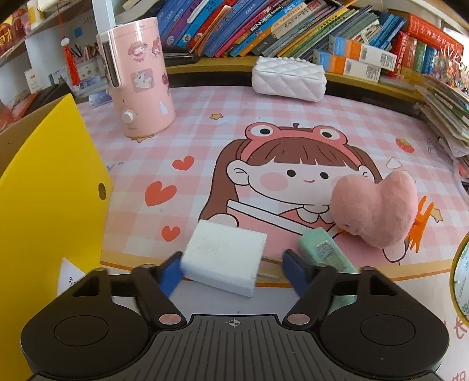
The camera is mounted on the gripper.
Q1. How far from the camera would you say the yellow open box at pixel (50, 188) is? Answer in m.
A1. 0.108 m.

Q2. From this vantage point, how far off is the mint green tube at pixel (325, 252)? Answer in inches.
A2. 5.7 in.

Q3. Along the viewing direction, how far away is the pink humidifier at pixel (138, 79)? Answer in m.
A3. 0.217 m.

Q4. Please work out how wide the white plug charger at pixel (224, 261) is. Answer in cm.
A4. 5.1 cm.

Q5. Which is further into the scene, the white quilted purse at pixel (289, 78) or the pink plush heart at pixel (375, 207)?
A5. The white quilted purse.

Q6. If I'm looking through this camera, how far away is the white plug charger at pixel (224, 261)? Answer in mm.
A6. 137 mm.

